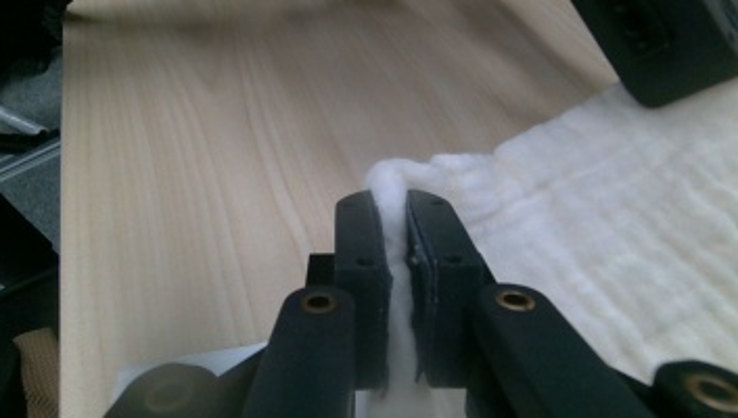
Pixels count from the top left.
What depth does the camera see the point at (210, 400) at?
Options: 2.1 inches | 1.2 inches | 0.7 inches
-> 2.1 inches
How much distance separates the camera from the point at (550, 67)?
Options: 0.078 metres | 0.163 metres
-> 0.163 metres
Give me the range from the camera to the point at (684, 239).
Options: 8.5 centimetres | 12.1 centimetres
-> 12.1 centimetres
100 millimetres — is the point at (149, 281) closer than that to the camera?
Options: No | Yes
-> No
